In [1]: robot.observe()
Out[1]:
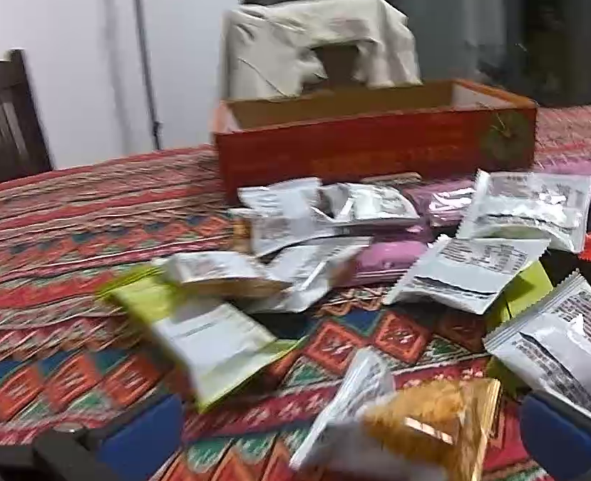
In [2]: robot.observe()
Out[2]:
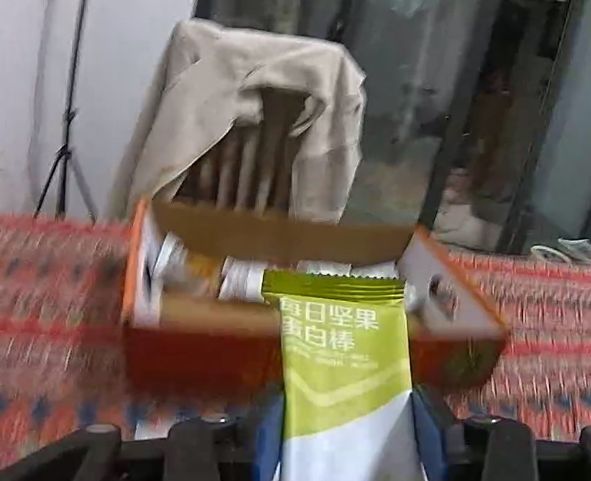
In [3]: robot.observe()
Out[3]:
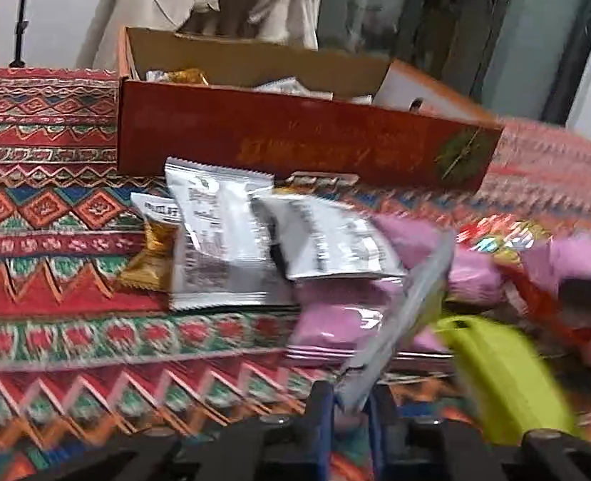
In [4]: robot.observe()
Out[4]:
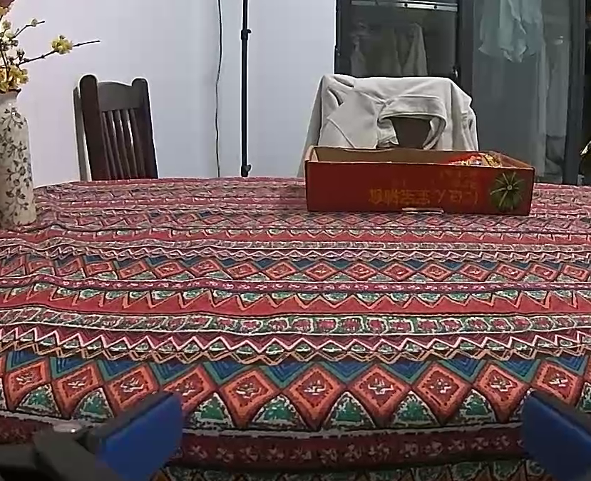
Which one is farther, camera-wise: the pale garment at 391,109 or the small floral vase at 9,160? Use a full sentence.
Of the pale garment at 391,109 and the small floral vase at 9,160, the one with the larger depth is the pale garment.
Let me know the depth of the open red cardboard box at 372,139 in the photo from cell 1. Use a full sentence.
The distance from the camera to the open red cardboard box at 372,139 in the photo from cell 1 is 19.3 in.
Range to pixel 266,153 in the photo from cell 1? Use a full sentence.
Seen from the camera, pixel 266,153 in the photo from cell 1 lies at a depth of 19.1 in.
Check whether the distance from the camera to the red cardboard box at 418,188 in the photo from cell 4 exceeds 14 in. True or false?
true
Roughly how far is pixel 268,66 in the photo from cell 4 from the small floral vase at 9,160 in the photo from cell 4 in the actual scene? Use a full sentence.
In the real scene, pixel 268,66 in the photo from cell 4 and the small floral vase at 9,160 in the photo from cell 4 are separated by 63.5 in, point to point.
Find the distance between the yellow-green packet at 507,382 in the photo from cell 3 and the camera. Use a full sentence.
The depth of the yellow-green packet at 507,382 in the photo from cell 3 is 8.4 in.
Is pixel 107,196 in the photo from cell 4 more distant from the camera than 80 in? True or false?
false
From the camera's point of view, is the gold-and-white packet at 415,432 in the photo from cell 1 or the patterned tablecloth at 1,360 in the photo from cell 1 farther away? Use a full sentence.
When the patterned tablecloth at 1,360 in the photo from cell 1 and the gold-and-white packet at 415,432 in the photo from cell 1 are compared by camera distance, the farther is the patterned tablecloth.
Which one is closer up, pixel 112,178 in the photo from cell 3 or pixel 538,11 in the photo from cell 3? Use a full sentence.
Of pixel 112,178 in the photo from cell 3 and pixel 538,11 in the photo from cell 3, the lower depth value goes to pixel 112,178 in the photo from cell 3.
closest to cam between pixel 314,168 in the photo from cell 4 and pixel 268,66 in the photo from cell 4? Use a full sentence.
Between pixel 268,66 in the photo from cell 4 and pixel 314,168 in the photo from cell 4, the nearer to the camera turns out to be pixel 314,168 in the photo from cell 4.
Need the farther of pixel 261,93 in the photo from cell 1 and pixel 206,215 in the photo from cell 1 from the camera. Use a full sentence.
Comparing pixel 261,93 in the photo from cell 1 with pixel 206,215 in the photo from cell 1, the object at greater depth is pixel 261,93 in the photo from cell 1.
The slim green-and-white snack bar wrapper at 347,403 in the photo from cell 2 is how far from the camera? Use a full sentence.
The slim green-and-white snack bar wrapper at 347,403 in the photo from cell 2 sits 5.4 in from the camera.
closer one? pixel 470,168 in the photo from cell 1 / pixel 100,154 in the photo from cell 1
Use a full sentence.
Of pixel 470,168 in the photo from cell 1 and pixel 100,154 in the photo from cell 1, the lower depth value goes to pixel 470,168 in the photo from cell 1.
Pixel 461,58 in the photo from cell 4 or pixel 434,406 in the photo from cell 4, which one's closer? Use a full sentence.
Between pixel 434,406 in the photo from cell 4 and pixel 461,58 in the photo from cell 4, the one more in the foreground is pixel 434,406 in the photo from cell 4.
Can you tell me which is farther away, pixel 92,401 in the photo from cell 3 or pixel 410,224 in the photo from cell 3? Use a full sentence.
Ranking pixel 92,401 in the photo from cell 3 and pixel 410,224 in the photo from cell 3 by depth, the farther comes out as pixel 410,224 in the photo from cell 3.
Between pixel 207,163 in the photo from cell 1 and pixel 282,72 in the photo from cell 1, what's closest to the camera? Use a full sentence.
Pixel 207,163 in the photo from cell 1 and pixel 282,72 in the photo from cell 1 differ in depth, and the closer of them is pixel 207,163 in the photo from cell 1.
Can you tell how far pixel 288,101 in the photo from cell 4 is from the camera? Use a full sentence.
Pixel 288,101 in the photo from cell 4 lies at roughly 85.9 in from the camera.
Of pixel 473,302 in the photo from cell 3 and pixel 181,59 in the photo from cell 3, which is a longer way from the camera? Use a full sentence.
Of pixel 473,302 in the photo from cell 3 and pixel 181,59 in the photo from cell 3, the more remote from the camera is pixel 181,59 in the photo from cell 3.
